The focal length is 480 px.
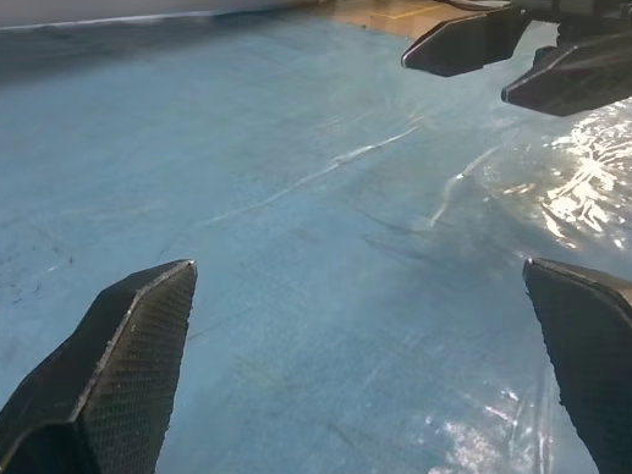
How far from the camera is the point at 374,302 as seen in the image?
0.617 ft

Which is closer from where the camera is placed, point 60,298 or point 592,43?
point 60,298

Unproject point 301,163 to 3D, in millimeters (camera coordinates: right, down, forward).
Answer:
(-8, -44, 286)

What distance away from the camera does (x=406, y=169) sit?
0.964 ft

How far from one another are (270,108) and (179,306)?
0.289 m

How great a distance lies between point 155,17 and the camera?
618mm

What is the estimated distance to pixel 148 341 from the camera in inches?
3.09

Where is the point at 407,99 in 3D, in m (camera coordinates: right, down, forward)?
(0.078, -0.116, 0.409)

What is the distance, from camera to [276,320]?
174mm

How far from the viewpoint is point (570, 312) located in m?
0.083

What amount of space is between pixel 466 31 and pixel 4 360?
241 mm

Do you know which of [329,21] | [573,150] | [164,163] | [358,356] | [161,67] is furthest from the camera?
[329,21]

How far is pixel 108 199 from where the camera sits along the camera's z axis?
0.230 metres

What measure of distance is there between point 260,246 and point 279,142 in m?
0.117

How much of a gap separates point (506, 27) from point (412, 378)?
0.191 meters

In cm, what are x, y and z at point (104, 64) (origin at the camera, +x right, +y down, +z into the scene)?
(-18.2, -15.0, 41.1)

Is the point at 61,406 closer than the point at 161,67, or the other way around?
the point at 61,406

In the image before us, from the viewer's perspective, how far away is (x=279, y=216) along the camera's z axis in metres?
0.234

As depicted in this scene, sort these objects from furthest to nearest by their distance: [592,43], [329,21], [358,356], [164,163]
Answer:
[329,21] > [164,163] > [592,43] > [358,356]

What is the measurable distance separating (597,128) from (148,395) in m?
0.421

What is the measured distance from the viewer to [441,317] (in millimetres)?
185

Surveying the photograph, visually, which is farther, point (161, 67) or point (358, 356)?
point (161, 67)

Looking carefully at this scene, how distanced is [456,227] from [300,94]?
20.7cm
